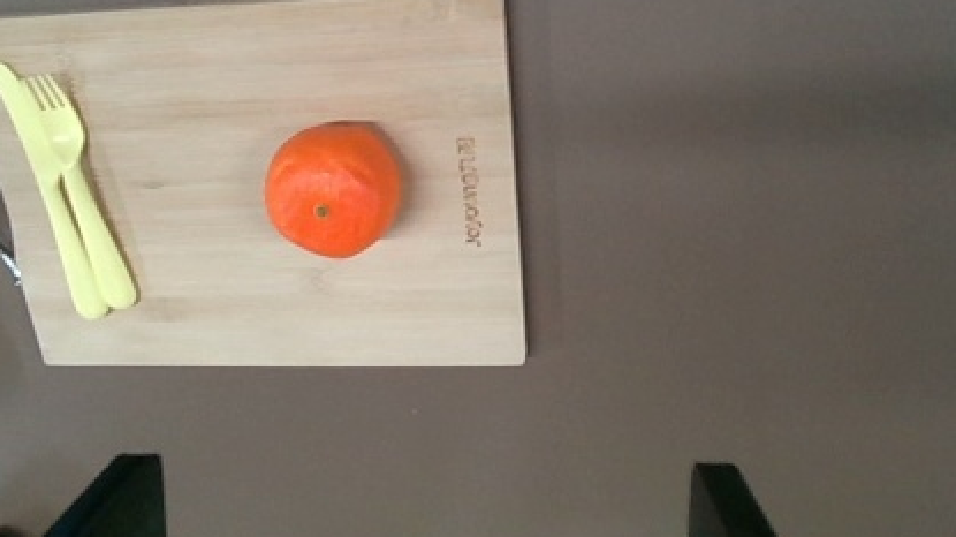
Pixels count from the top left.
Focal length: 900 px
**Estimate the left/right move needed to align the gripper with the orange @ 335,185. [centimeters]**
left 6.9 centimetres

**In the direction the gripper is pointing, how far off is the orange @ 335,185 in centimeters?**
31.3 centimetres

**To have my jaws aim straight at the orange @ 335,185, which way in my camera view: up or down?**
up

